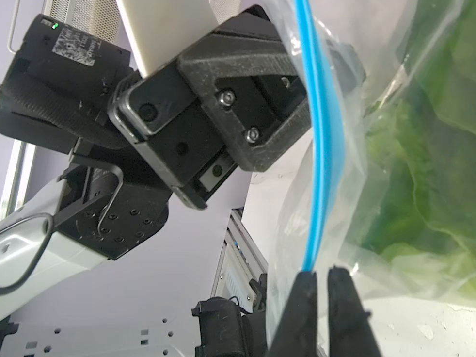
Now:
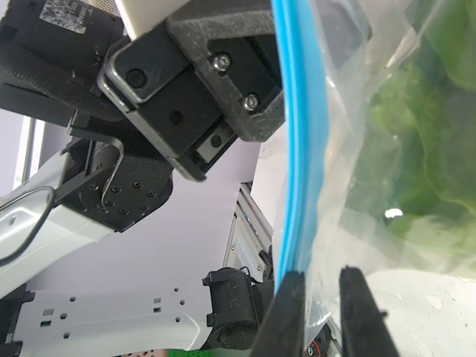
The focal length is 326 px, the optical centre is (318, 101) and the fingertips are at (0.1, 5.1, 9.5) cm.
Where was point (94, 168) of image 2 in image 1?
[92, 195]
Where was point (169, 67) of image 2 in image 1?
[178, 102]
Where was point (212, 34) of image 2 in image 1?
[219, 73]
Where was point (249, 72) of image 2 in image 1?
[251, 107]
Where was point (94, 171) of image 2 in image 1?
[92, 199]
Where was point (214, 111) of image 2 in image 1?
[217, 143]
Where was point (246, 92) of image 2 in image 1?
[249, 125]
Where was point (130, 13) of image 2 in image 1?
[142, 51]
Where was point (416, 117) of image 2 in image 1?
[405, 150]
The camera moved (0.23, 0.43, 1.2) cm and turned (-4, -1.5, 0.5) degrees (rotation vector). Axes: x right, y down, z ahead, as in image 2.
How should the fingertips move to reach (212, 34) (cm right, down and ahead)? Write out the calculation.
Same point in image 1: (219, 73)
Lens distortion: small, but non-square pixels can throw off triangulation
Depth ~ 13.1 cm
Right of the camera ~ -4.3 cm
Down from the camera ~ -2.5 cm
From the fingertips = (right, down, depth) - fingertips = (-4.3, -2.5, 13.1) - (0.1, 5.1, 9.5) = (-4.4, -7.6, 3.6) cm
Between the fingers? no
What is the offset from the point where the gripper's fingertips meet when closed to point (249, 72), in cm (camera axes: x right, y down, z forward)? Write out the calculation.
Same point in image 1: (251, 107)
Lens distortion: small, but non-square pixels can throw off triangulation
Depth ~ 14.5 cm
Right of the camera = (x - centre x) * depth / focal length = (249 - 318) * 14.5 / 326 = -3.1 cm
Down from the camera = (y - centre y) * depth / focal length = (72 - 101) * 14.5 / 326 = -1.3 cm
From the fingertips = (right, down, depth) - fingertips = (-3.1, -1.3, 14.5) - (0.1, 5.1, 9.5) = (-3.2, -6.4, 5.0) cm
Between the fingers? no
